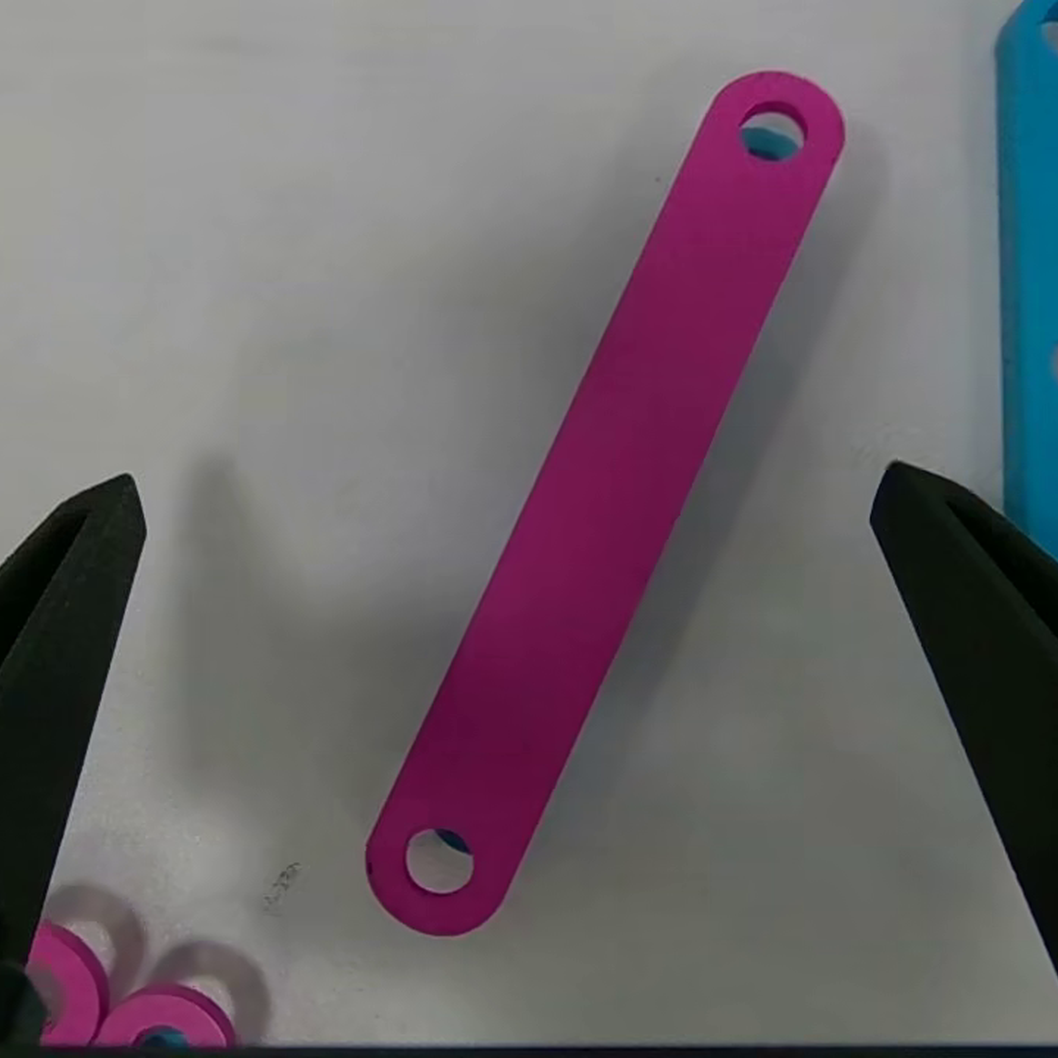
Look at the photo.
The actual length of the loose pink strip is close to 130 mm.
The real-world width of the loose pink strip is close to 20 mm.
